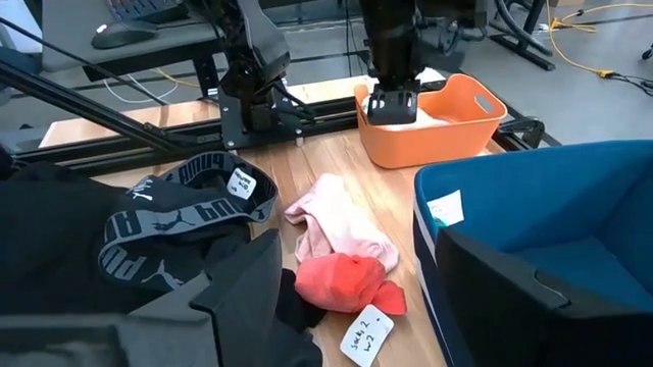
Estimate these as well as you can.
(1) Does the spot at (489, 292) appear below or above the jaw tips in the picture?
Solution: Below.
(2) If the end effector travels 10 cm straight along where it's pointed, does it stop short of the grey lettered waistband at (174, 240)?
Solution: Yes.
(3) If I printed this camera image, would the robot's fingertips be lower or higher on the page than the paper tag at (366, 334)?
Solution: Higher.
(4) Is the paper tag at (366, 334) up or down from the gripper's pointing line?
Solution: down
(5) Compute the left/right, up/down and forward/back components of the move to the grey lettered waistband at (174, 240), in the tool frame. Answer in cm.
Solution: left 14.9, down 9.3, forward 15.9
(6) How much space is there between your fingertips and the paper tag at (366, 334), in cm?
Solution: 23.5
